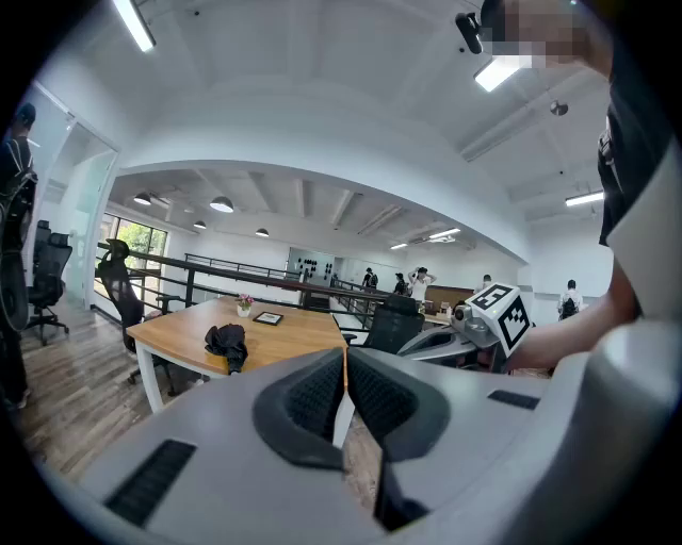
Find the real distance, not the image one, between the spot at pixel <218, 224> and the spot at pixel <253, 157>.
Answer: About 552.9 cm.
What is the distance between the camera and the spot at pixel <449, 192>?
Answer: About 188.8 cm.
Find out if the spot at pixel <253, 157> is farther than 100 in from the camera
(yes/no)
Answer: No.
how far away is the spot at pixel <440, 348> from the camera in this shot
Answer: About 18.8 cm.
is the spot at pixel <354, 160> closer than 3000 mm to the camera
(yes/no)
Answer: Yes.
